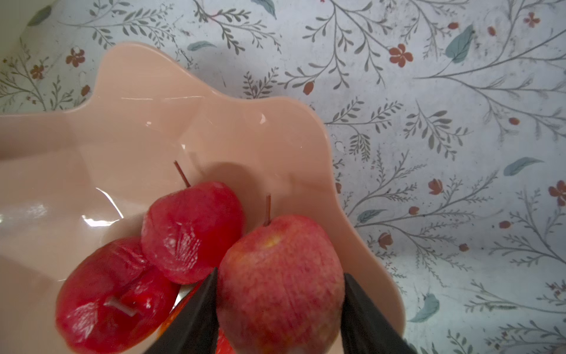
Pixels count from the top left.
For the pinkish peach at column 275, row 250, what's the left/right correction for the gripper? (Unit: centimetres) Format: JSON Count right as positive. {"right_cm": -0.3}
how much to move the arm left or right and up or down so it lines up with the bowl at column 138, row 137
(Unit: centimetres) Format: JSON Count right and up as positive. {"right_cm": -9.8, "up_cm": 4.8}
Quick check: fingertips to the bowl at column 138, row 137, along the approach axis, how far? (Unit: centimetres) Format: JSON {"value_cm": 6.7}
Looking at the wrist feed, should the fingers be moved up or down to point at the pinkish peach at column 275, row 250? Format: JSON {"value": "up"}
